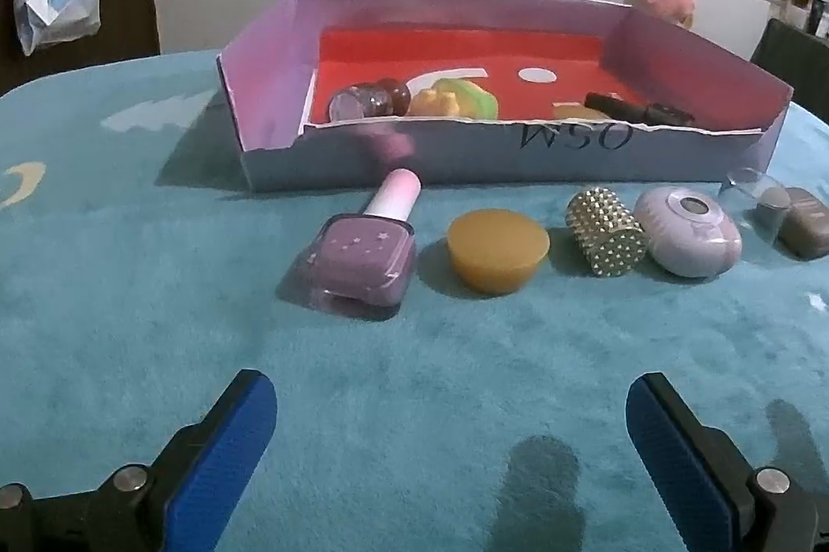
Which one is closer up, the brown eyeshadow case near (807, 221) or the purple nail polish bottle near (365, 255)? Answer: purple nail polish bottle
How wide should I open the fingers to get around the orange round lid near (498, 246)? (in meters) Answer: 0.037
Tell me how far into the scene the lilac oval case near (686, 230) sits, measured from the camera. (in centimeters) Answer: 18.4
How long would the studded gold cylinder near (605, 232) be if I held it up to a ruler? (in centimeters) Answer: 3.9
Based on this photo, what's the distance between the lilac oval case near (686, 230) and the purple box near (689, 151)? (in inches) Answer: 3.2
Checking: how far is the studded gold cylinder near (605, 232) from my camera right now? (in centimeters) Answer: 18.0
